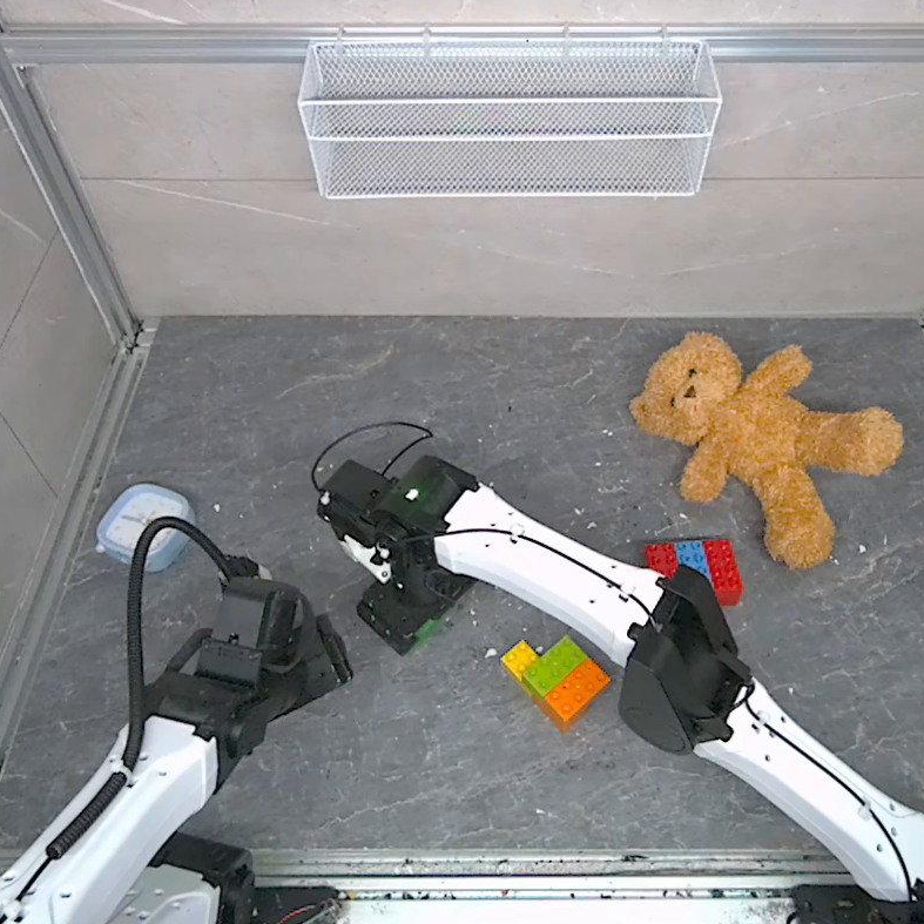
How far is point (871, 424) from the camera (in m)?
0.93
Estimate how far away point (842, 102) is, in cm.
100.6
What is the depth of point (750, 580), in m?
0.97
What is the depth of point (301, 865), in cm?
81.4
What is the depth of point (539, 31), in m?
0.92
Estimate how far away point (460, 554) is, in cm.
68.5
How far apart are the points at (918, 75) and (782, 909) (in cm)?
88.6
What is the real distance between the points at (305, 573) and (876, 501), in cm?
69.1
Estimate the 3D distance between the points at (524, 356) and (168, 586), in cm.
54.0
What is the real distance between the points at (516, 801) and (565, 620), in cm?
27.3
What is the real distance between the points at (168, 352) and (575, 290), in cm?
58.0
